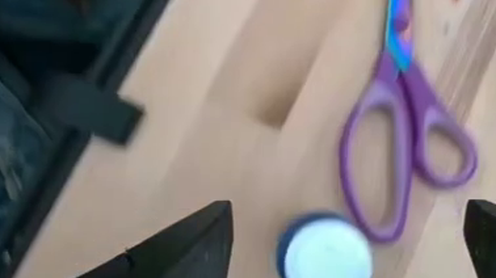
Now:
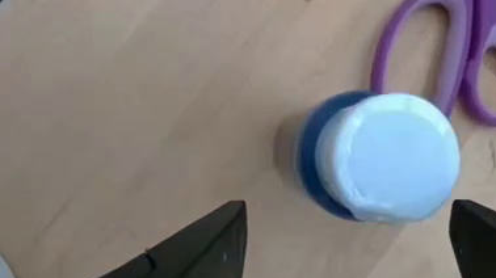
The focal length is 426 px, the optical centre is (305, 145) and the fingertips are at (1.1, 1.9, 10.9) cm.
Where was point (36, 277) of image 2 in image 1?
out of view
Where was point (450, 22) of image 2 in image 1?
[392, 118]
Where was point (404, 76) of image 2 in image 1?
[368, 169]
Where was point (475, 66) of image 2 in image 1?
[421, 146]
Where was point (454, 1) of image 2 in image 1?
[390, 101]
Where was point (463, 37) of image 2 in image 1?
[405, 127]
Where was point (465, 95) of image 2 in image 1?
[420, 169]
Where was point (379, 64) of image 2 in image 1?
[344, 168]
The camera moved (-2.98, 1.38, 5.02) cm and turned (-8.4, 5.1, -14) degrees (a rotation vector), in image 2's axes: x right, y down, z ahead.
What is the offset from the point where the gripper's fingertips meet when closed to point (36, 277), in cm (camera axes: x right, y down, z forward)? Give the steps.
Same point in image 1: out of view, so can't triangulate
Depth ≈ 16.9 cm
Right of the camera ≈ -10.9 cm
Down from the camera ≈ 5.3 cm
Offset = (right, down, depth) - fingertips = (-10.9, 5.3, 16.9) - (1.1, 1.9, 10.9) = (-12.0, 3.4, 6.0) cm
Between the fingers? no
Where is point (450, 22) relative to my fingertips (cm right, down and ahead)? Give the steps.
Same point in image 1: (392, 118)
Lens distortion: small
With the camera's turn undone = (392, 118) rotated by (8.4, -5.1, 14) degrees = (366, 73)
Shift in x = 366 - 450 = -84 px
Pixels from centre = 366 - 305 = 61 px
Depth = (focal length · move right - pixels from centre · move ahead) / shift = (426 · (-2.98) - 61 · 5.02) / (-84) = (-1269.48 - 306.22) / (-84) = -1575.7 / (-84) = 18.8 cm
Right of the camera = (x - centre x) · depth / focal length = (450 - 305) · 18.8 / 426 = 6.4 cm
Down from the camera = (y - centre y) · depth / focal length = (22 - 145) · 18.8 / 426 = -5.4 cm
Offset = (right, down, depth) - fingertips = (6.4, -5.4, 18.8) - (1.1, 1.9, 10.9) = (5.3, -7.3, 7.9) cm
Between the fingers? no
